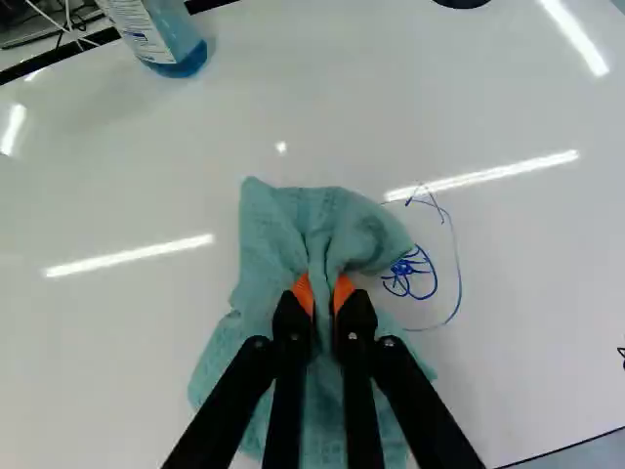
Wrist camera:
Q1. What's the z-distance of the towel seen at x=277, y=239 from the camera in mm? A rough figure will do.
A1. 198

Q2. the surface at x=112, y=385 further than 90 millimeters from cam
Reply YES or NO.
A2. YES

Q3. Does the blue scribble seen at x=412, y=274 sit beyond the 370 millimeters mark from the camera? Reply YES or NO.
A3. NO

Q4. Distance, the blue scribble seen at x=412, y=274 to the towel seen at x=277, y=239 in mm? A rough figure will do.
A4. 122

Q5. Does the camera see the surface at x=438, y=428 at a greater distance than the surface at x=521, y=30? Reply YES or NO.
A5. NO

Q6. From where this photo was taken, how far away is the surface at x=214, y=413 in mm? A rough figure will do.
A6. 90

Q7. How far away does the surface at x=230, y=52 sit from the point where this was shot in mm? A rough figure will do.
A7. 307

